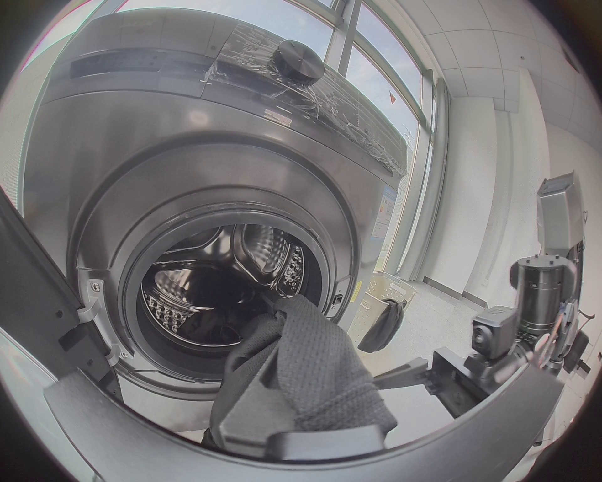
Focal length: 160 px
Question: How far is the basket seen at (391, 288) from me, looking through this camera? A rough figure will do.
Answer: 89 cm

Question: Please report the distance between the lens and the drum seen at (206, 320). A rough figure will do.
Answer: 39 cm

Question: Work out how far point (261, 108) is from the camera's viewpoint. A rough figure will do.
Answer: 13 cm

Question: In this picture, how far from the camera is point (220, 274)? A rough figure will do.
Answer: 48 cm

